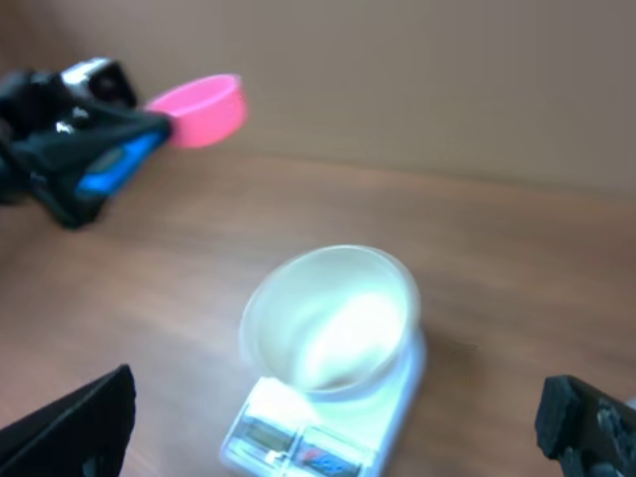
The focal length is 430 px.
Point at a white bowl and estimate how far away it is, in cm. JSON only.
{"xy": [331, 310], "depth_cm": 50.0}
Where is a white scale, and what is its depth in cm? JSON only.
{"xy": [297, 436], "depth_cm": 43.1}
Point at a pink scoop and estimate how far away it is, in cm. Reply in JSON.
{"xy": [206, 107], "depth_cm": 30.3}
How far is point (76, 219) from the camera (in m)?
0.292
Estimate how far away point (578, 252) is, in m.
0.506
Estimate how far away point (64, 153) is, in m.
0.265
